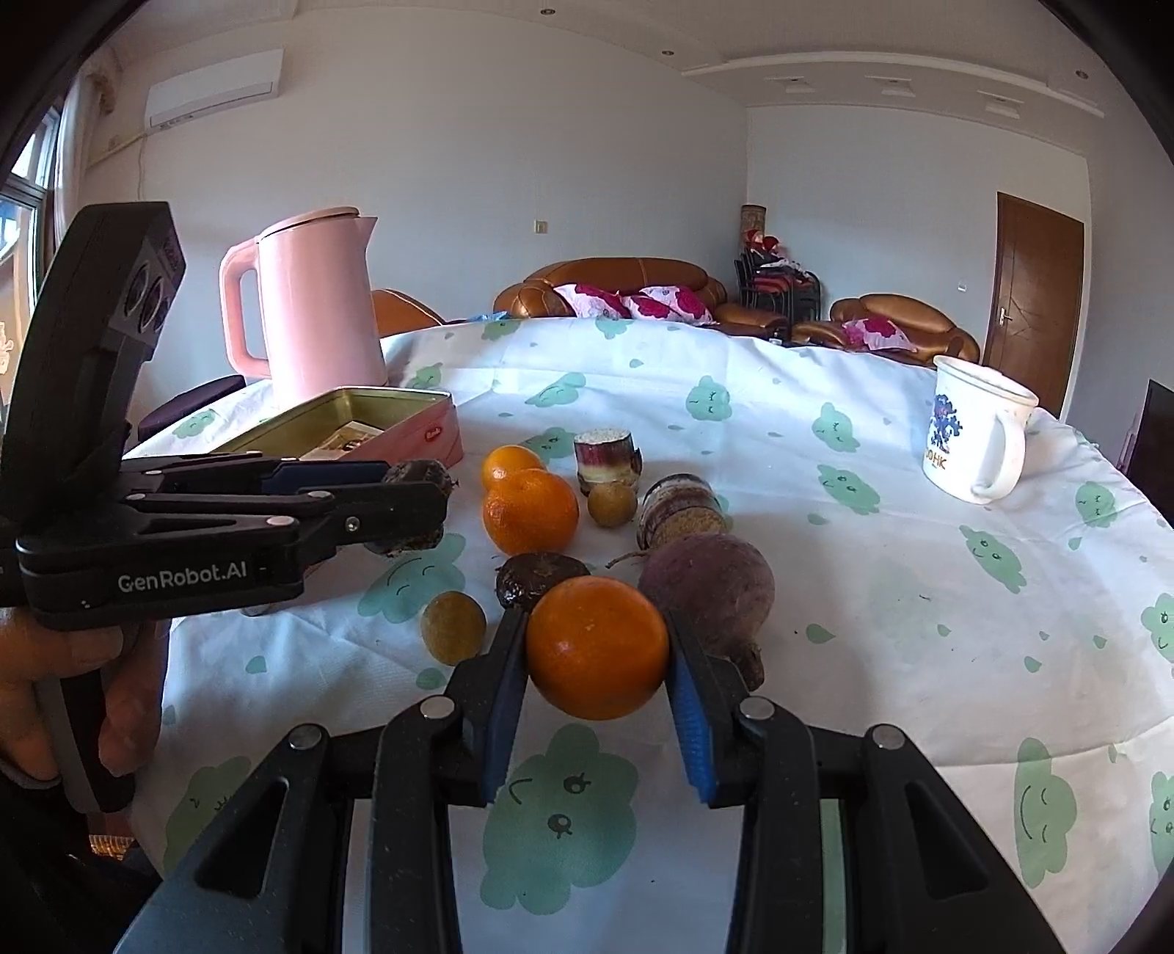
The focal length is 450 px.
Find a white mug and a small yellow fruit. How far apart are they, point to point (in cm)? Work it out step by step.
White mug: at (976, 442), depth ≈ 23.8 cm
Small yellow fruit: at (609, 501), depth ≈ 23.5 cm
Offset in the image plane ≈ 27.5 cm
Depth offset = 23.8 − 23.5 = 0.3 cm
Straight-line distance = √(offset in the image plane² + depth offset²) = √(27.5² + 0.3²) = 27.5 cm
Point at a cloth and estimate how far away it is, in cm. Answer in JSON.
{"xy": [894, 624], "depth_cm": 16.9}
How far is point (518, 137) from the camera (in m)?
2.186
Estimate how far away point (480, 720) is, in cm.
7.1
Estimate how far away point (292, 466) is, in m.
0.148
